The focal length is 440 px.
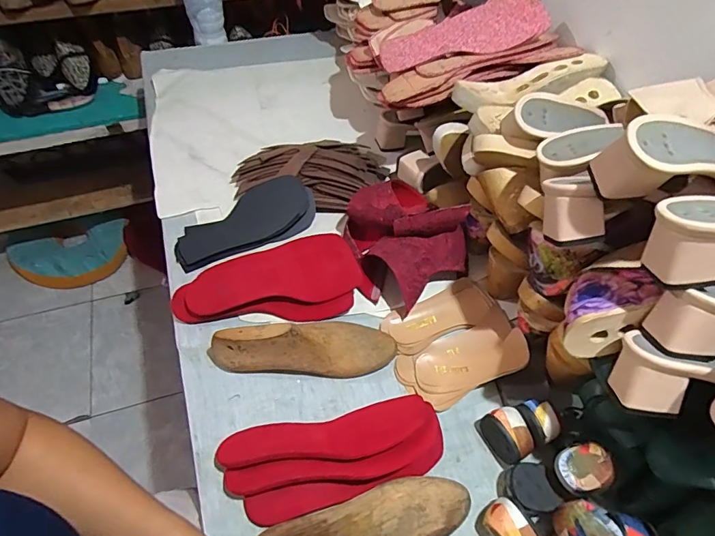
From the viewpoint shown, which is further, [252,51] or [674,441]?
[252,51]

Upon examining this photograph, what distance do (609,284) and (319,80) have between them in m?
0.77

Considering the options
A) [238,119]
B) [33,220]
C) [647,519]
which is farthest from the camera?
[33,220]

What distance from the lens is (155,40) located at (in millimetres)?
1186

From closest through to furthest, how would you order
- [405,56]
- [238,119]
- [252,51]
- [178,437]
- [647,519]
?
1. [647,519]
2. [405,56]
3. [238,119]
4. [252,51]
5. [178,437]

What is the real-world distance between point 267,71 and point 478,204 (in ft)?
2.04

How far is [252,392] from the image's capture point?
0.58 m

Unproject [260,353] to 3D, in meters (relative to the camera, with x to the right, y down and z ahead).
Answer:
(-0.122, 0.108, 0.560)

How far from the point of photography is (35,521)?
9.92 inches

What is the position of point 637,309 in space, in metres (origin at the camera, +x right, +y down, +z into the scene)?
(0.264, 0.039, 0.417)

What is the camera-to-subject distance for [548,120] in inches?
20.87

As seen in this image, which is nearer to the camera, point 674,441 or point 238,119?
point 674,441

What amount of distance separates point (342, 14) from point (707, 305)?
96.4 centimetres

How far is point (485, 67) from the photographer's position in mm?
699

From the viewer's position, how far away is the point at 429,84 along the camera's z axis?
679mm

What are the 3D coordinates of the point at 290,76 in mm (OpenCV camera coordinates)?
(-151, -434, 1001)

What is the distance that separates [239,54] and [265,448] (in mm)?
910

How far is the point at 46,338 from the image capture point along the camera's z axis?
1.48 m

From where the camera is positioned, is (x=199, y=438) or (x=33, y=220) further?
(x=33, y=220)

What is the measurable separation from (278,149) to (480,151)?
374 mm

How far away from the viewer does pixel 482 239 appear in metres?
0.67

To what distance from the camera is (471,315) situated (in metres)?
0.65

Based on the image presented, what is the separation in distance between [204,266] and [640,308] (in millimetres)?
565
